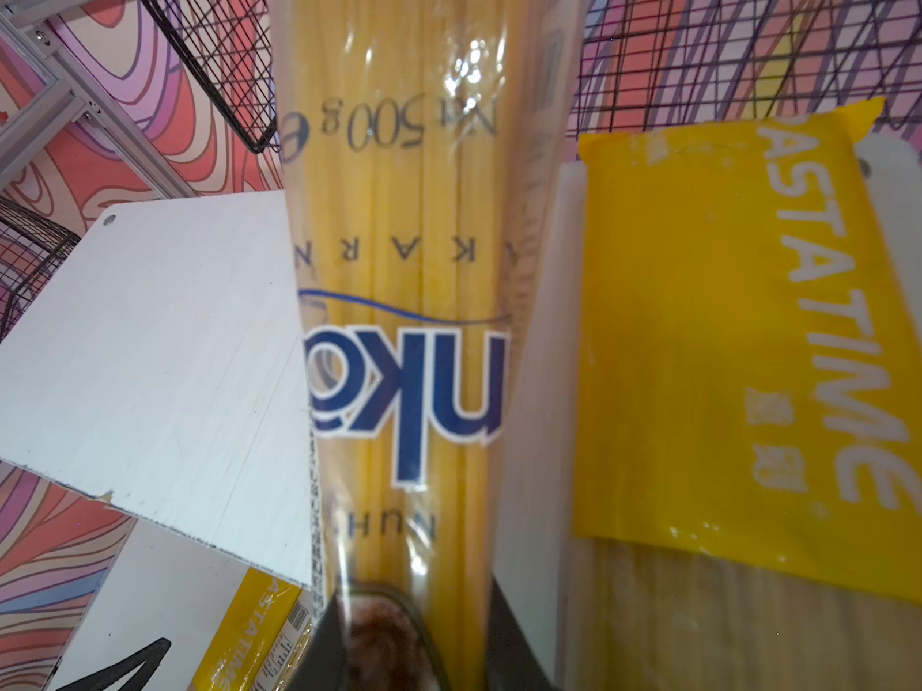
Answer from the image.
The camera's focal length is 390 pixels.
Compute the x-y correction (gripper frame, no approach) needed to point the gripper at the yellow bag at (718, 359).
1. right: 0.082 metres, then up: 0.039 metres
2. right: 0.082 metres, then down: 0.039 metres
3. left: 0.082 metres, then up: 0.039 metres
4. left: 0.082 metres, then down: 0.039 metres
1
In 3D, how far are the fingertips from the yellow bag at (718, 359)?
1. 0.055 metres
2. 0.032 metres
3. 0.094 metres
3
